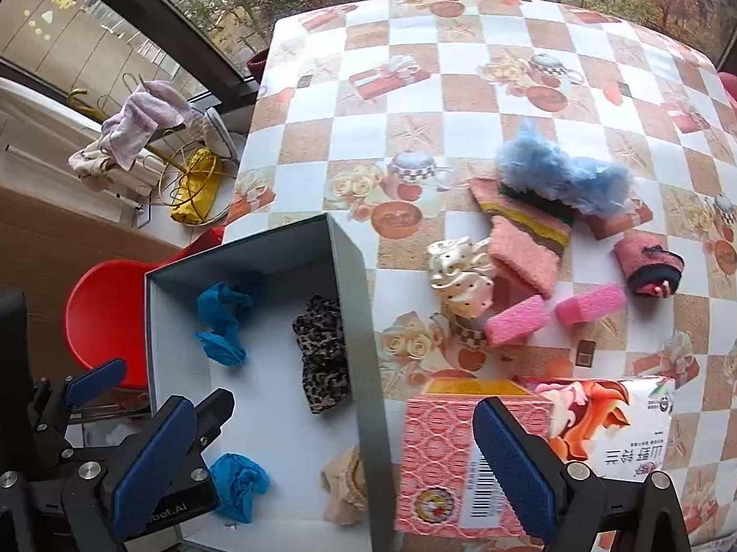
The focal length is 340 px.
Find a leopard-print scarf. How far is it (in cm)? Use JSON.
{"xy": [319, 326], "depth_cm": 29.7}
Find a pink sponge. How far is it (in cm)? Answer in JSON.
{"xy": [525, 316], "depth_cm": 21.5}
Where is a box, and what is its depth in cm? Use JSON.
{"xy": [301, 260], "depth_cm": 33.8}
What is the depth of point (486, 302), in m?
0.250
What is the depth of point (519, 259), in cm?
24.0
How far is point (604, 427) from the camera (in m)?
0.181
